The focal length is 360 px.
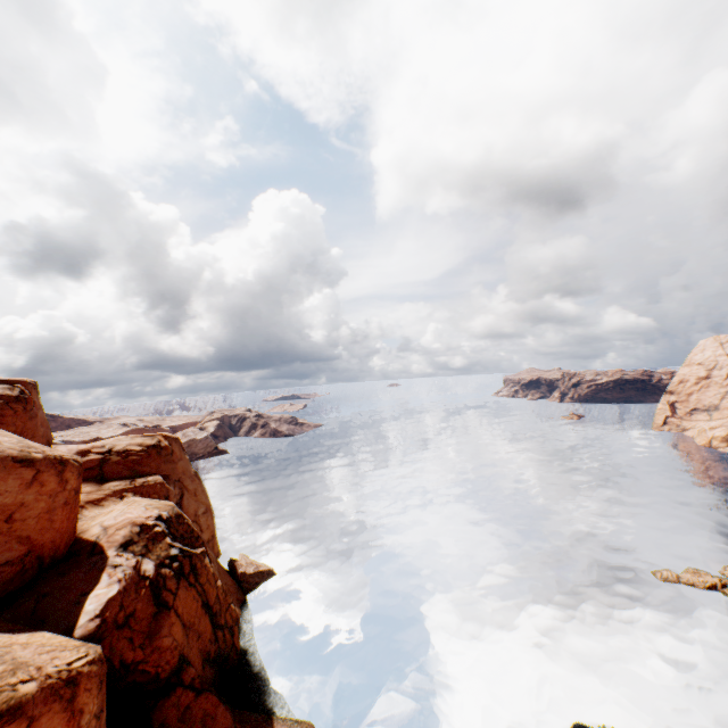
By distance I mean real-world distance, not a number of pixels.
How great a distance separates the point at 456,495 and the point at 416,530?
16.6 meters

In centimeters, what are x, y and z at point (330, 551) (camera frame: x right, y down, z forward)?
(-495, 2761, 5372)

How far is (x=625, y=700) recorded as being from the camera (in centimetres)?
2792

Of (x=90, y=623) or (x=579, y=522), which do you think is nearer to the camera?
(x=90, y=623)

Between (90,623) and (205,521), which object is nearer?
(90,623)

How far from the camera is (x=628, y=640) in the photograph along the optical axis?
33.4 meters

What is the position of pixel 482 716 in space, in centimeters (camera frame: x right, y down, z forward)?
(900, 2664, 2755)

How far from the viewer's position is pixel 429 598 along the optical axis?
136 feet

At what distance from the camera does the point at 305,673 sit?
3253 centimetres

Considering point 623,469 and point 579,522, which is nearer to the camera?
point 579,522

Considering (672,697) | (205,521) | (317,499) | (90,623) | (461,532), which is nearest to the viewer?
(90,623)

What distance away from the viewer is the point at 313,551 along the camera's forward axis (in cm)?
5412

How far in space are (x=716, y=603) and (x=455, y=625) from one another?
26.8m

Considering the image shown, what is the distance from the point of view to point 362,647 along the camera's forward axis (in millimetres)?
35031

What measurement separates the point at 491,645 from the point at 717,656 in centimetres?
1848

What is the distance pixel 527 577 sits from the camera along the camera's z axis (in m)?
44.0

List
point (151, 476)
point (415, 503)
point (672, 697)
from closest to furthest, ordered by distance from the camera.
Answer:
point (672, 697)
point (151, 476)
point (415, 503)

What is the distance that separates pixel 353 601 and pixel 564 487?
165 feet

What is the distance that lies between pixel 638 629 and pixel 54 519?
5140cm

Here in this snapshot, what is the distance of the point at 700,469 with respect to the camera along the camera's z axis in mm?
75688

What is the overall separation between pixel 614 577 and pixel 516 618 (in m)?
14.8

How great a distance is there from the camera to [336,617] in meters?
39.6

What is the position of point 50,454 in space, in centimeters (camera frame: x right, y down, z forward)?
(-2389, 689, 2775)
